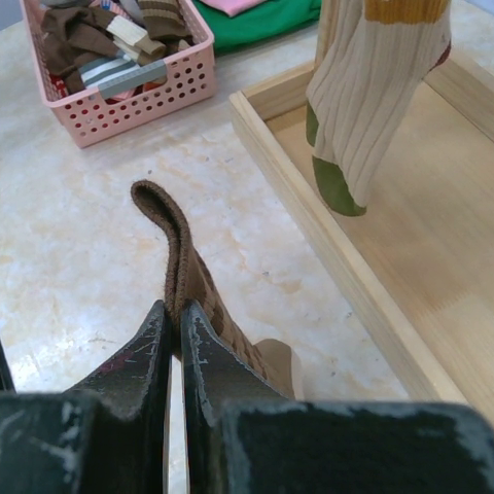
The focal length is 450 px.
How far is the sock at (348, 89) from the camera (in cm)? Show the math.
Physical size: about 7.0 cm
Edges: (313, 76), (404, 110)
Size in pixels = sqrt((404 - 313)^2 + (110 - 76)^2) = 97 px
Depth = focal length * physical size / size in pixels = 450 * 7.0 / 97 = 32.5 cm
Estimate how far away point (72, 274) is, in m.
0.479
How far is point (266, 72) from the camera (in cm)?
58.1
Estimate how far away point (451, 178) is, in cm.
44.3
